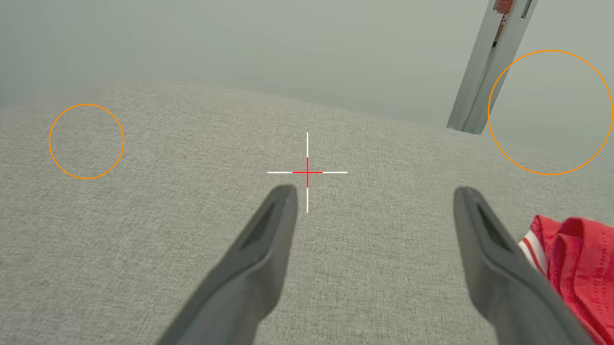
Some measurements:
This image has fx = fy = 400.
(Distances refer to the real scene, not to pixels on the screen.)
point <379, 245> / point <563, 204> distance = 0.189 metres.
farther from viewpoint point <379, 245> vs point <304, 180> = Point <304, 180>.
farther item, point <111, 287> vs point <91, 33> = Point <91, 33>.
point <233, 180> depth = 0.302 metres.
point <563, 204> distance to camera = 0.318 metres.
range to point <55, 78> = 0.835 metres.
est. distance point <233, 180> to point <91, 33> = 0.637 metres.
